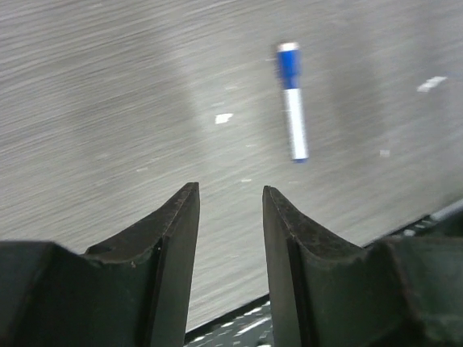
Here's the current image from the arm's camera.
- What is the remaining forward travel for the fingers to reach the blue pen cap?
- 0.160 metres.
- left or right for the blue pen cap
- Right.
